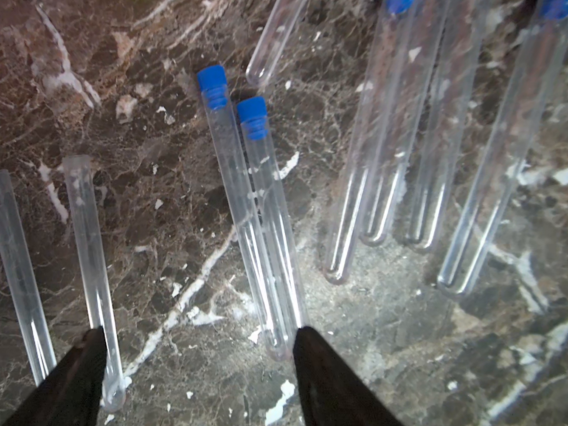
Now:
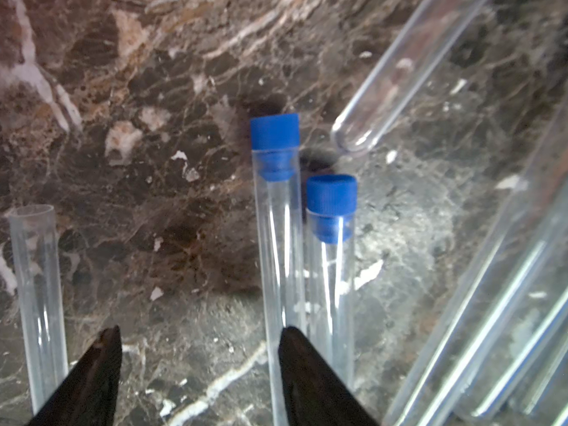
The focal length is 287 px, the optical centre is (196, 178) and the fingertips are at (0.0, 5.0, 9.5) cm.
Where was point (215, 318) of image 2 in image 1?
[198, 213]
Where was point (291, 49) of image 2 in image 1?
[216, 34]
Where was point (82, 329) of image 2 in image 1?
[112, 240]
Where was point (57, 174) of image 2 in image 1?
[88, 135]
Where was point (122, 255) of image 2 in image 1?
[134, 181]
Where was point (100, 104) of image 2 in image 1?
[110, 87]
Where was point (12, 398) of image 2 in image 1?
[69, 303]
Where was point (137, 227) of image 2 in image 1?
[141, 160]
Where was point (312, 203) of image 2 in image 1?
[241, 116]
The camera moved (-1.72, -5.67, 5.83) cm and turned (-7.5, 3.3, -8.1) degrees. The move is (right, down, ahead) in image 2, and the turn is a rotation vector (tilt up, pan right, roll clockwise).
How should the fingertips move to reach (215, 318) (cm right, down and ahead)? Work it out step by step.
Match in image 1: (198, 213)
Lens distortion: small
Corrected for the turn = (198, 213) rotated by (7.5, -3.3, 8.1) degrees = (179, 174)
Disparity in y = 174 - 318 = -144 px
Pixels from centre = 174 - 178 = -4 px
Depth = (focal length * move down - pixels from centre * move ahead) / disparity = (287 * (-5.67) - (-4) * 5.83) / (-144) = (-1627.29 - (-23.32)) / (-144) = -1603.97 / (-144) = 11.1 cm
Right of the camera ~ 0.7 cm
Down from the camera ~ 5.1 cm
From the fingertips = (right, down, depth) - fingertips = (0.7, 5.1, 11.1) - (0.0, 5.0, 9.5) = (0.7, 0.1, 1.6) cm
Between the fingers? maybe
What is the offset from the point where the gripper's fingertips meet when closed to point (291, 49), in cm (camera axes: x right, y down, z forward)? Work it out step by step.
Match in image 1: (216, 34)
Lens distortion: small
Corrected for the turn = (216, 34) rotated by (7.5, -3.3, 8.1) degrees = (225, -12)
Disparity in x = 225 - 291 = -66 px
Pixels from centre = 225 - 196 = 29 px
Depth = (focal length * move right - pixels from centre * move ahead) / disparity = (287 * (-1.72) - 29 * 5.83) / (-66) = (-493.64 - 169.07) / (-66) = -662.71 / (-66) = 10.0 cm
Right of the camera ~ 3.3 cm
Down from the camera ~ -4.2 cm
From the fingertips = (right, down, depth) - fingertips = (3.3, -4.2, 10.0) - (0.0, 5.0, 9.5) = (3.3, -9.2, 0.5) cm
Between the fingers? no
